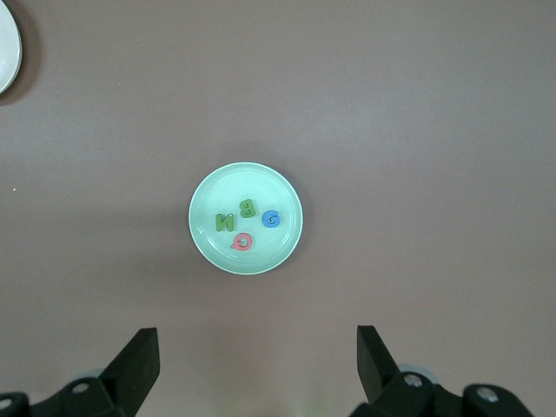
aim check on the plate at (246,213), tolerance 3 cm
a: No b: Yes
Answer: a
Approach-axis distance from fingertips to the plate at (246,213), please.
a: 191.9 cm b: 91.9 cm c: 44.0 cm
Answer: c
